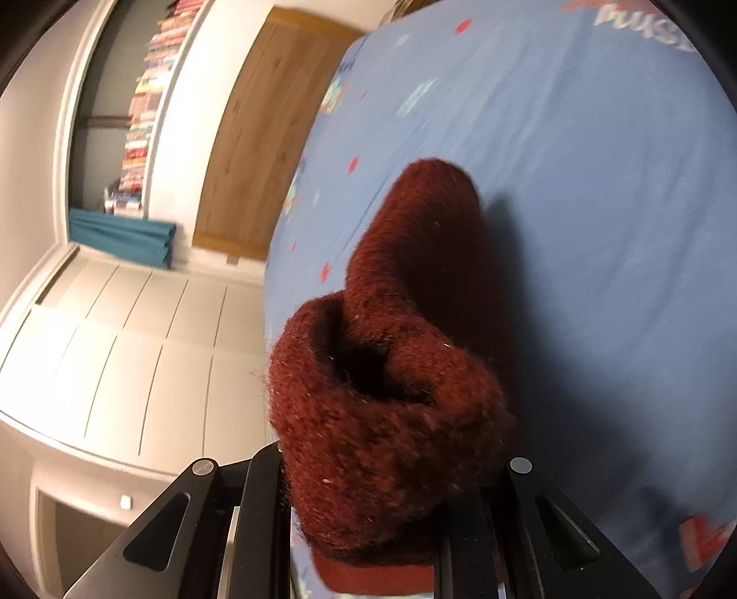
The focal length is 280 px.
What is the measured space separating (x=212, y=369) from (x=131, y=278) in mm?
940

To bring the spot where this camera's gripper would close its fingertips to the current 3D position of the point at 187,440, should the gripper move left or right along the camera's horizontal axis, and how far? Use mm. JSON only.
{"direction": "left", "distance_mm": 776}

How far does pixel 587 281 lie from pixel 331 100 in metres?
1.361

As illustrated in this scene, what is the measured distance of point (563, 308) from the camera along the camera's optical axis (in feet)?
0.484

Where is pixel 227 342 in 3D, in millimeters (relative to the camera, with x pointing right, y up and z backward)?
(-795, -161, -1533)

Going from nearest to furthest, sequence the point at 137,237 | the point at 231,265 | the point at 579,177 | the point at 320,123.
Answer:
the point at 579,177 < the point at 320,123 < the point at 137,237 < the point at 231,265

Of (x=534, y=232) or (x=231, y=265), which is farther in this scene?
(x=231, y=265)

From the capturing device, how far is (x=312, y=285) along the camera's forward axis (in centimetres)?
64.9

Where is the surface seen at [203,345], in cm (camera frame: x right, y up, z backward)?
(-90.1, -17.3, -142.3)

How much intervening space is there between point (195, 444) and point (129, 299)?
1.028 metres

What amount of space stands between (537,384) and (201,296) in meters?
1.945

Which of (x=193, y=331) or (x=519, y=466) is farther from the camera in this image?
(x=193, y=331)

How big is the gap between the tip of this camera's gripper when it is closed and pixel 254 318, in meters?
1.802

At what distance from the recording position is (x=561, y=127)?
5.73 inches

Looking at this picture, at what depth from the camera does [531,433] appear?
14.8 cm

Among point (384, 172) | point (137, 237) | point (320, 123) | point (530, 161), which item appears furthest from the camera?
point (137, 237)

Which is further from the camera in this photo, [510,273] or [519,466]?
[510,273]

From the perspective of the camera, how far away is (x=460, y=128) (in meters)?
0.261

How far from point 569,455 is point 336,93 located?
142.7 centimetres

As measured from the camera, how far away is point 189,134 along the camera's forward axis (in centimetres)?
116.8

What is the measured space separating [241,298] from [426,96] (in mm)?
1803

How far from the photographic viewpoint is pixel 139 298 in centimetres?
137.9

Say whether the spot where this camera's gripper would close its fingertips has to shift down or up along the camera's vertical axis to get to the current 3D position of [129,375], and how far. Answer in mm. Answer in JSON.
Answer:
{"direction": "down", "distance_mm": 264}

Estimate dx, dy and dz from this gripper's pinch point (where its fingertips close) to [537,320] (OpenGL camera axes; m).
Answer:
(0.114, 0.032, -0.034)

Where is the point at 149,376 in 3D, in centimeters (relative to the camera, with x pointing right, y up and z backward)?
(-106.1, -30.7, -109.6)

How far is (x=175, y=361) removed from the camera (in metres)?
1.244

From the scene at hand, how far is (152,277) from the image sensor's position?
156.1cm
